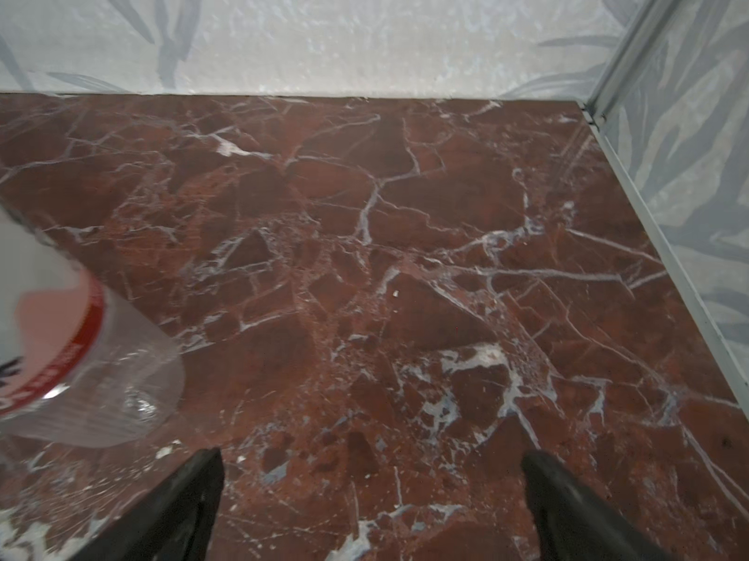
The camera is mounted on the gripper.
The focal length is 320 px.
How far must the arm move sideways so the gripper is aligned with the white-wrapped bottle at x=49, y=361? 5.2in to the left.
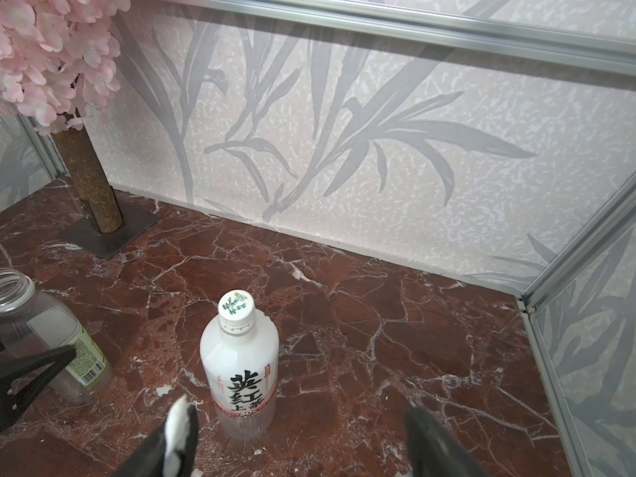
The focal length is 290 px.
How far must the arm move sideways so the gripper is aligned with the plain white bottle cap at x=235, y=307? 2.1in to the left.
